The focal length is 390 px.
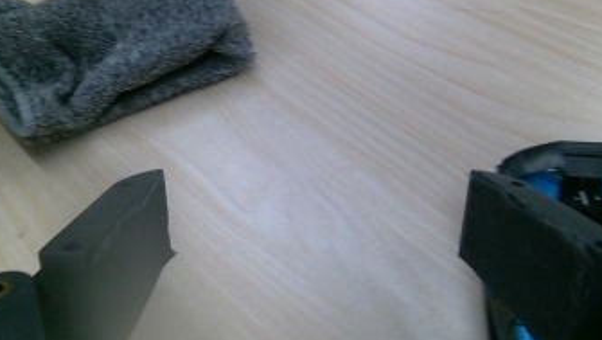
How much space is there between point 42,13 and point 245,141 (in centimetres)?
11.8

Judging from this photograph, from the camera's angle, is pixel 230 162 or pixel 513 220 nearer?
pixel 513 220

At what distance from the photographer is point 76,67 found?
197 millimetres

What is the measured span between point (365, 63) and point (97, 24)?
14.1 cm

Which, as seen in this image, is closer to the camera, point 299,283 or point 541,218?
point 541,218

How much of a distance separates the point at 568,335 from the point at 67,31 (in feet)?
0.73

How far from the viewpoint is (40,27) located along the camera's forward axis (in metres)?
0.18

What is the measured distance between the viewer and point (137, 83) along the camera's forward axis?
19.8 cm

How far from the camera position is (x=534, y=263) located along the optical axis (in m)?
0.07

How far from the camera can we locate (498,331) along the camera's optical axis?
0.14m

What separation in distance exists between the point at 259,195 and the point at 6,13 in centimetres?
15.8

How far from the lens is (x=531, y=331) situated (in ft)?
0.25

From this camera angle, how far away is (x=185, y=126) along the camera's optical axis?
20.7cm

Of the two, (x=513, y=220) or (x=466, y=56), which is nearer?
(x=513, y=220)

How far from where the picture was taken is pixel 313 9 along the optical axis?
0.24 meters

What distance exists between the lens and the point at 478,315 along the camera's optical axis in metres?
0.15

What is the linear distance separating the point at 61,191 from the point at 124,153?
3.6 centimetres

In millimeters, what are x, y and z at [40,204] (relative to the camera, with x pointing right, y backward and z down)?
(-133, -191, 17)

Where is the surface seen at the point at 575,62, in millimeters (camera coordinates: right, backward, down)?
(142, -207, -56)

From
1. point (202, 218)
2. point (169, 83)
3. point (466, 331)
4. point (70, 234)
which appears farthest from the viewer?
point (169, 83)

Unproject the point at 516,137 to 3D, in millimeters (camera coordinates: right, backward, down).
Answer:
(101, -189, -15)

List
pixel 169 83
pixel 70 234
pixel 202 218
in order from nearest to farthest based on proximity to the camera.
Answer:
pixel 70 234
pixel 202 218
pixel 169 83

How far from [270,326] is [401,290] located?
5.5 centimetres
